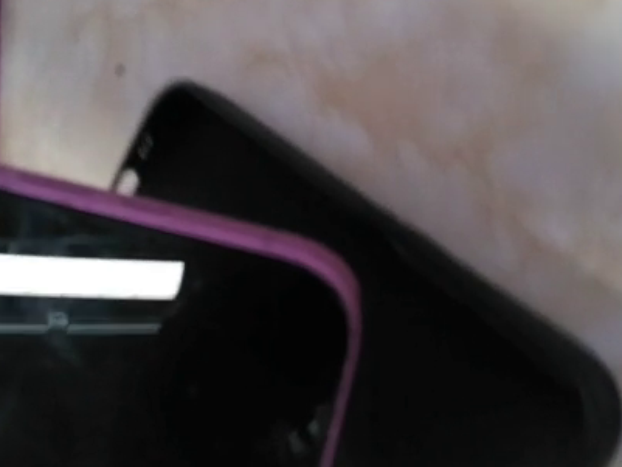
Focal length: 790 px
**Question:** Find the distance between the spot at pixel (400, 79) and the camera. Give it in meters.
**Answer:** 0.171 m

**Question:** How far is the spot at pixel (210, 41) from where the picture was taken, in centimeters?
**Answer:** 22.0 cm

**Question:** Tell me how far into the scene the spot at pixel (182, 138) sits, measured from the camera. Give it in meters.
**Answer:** 0.216 m

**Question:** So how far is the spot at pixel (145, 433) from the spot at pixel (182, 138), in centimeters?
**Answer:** 11.4 cm

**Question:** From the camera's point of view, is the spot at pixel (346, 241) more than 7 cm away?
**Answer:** Yep

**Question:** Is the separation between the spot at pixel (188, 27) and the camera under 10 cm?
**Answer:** Nope

